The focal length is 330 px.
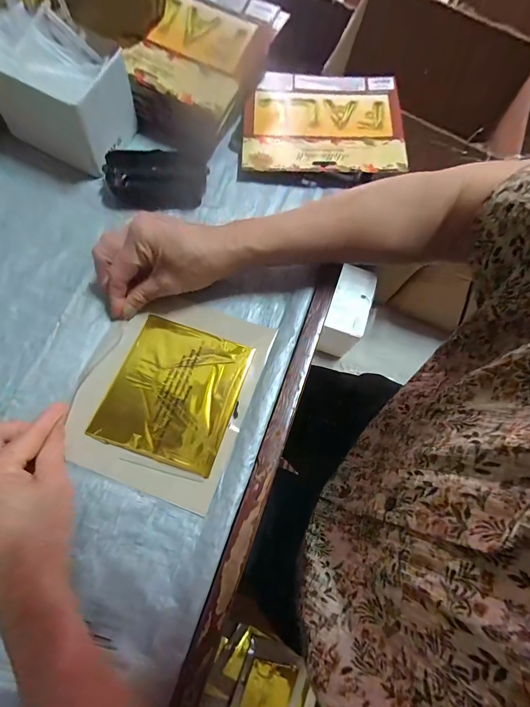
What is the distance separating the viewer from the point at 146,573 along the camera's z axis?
0.258 meters

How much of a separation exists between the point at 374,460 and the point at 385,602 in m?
0.153

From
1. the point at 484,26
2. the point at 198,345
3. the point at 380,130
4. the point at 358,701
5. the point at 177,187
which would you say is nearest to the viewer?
the point at 358,701

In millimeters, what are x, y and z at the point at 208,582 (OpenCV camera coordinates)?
(-49, 200, 257)

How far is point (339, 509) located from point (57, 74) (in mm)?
515

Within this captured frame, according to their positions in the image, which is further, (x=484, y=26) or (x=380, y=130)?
(x=484, y=26)

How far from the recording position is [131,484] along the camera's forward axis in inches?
11.29

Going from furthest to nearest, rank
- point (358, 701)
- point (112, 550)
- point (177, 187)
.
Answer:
point (177, 187), point (112, 550), point (358, 701)

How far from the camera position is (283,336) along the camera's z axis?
357 millimetres

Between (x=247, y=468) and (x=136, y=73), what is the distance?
0.443 m

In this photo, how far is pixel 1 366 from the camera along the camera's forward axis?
1.029 feet

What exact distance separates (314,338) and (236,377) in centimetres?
9.1

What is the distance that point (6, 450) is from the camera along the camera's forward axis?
249 mm

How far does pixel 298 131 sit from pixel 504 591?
48.6 centimetres

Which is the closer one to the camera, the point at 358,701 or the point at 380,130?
the point at 358,701

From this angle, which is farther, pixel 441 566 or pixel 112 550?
pixel 112 550

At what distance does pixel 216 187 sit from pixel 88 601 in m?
0.444

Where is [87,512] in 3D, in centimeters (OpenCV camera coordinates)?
(-16.0, 14.6, 27.0)

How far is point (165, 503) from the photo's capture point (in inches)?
11.13

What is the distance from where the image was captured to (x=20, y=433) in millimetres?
269

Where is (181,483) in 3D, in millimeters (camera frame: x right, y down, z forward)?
(-78, 125, 289)

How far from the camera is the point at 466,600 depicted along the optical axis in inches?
6.71

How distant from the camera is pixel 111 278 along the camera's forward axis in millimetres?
321
